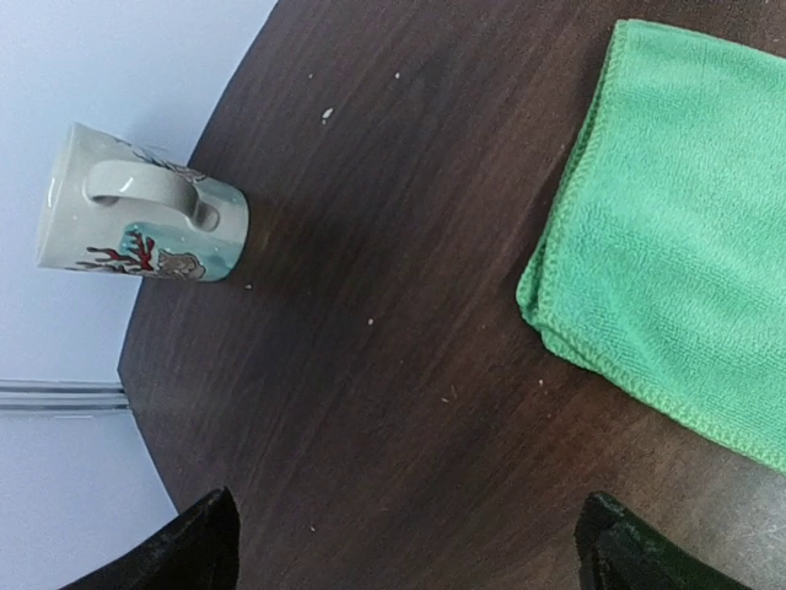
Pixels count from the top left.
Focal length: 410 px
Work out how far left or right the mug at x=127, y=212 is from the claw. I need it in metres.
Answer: 0.159 metres to the left.
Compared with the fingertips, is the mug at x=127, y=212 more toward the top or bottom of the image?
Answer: Top.
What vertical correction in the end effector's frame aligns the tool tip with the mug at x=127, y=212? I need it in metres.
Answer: 0.056 metres up.
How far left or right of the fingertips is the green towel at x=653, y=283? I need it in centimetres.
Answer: 8.6 centimetres to the right.
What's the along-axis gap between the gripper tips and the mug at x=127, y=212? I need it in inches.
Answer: 5.3 inches.
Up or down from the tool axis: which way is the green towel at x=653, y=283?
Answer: Up.
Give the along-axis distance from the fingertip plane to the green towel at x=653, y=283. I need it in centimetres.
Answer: 5.6 centimetres.
